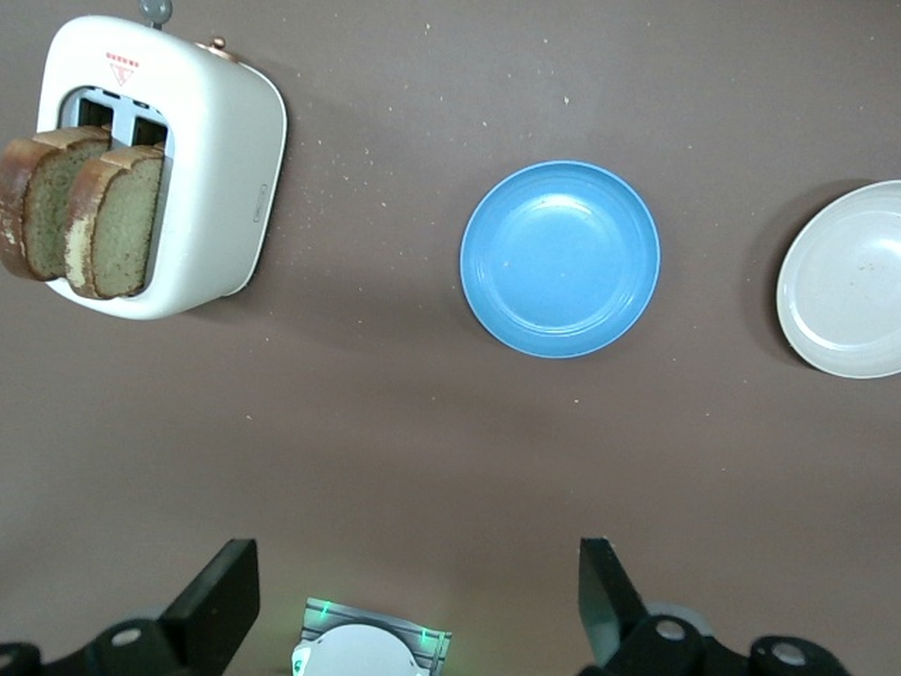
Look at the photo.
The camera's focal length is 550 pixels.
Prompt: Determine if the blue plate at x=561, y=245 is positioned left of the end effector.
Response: no

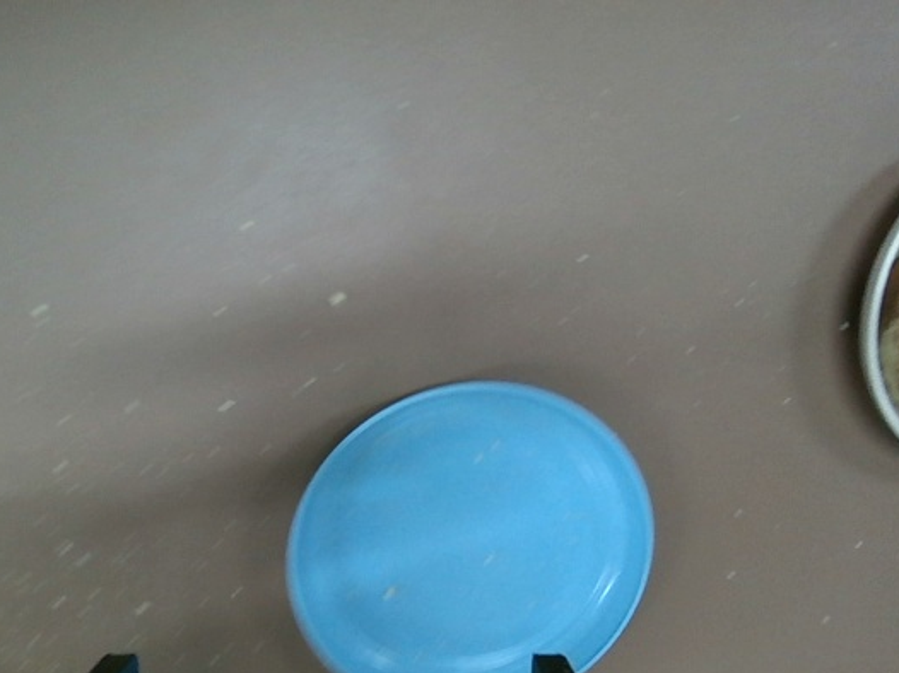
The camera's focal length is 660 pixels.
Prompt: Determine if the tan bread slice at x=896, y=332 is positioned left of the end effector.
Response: no

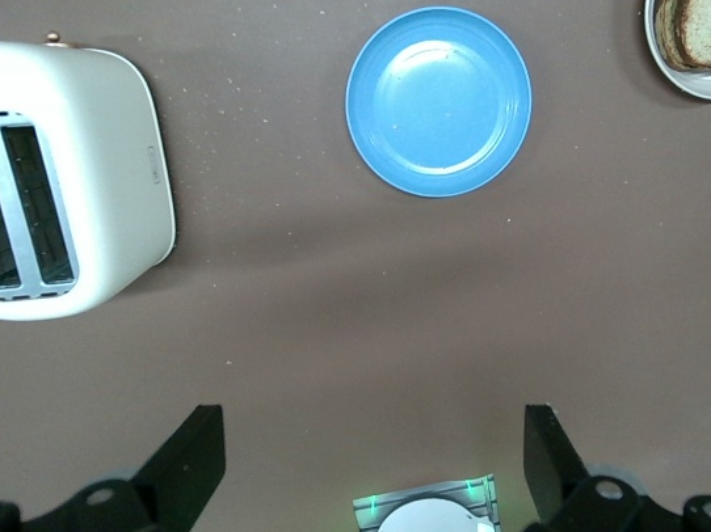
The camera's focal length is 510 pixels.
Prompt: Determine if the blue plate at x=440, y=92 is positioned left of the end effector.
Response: no

